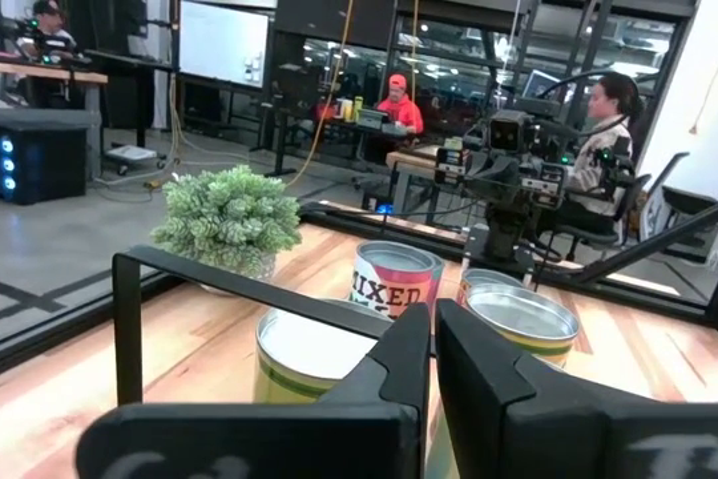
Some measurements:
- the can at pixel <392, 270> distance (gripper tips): 15.0 centimetres
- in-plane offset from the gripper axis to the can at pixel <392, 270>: 0.9 centimetres left and 4.8 centimetres down
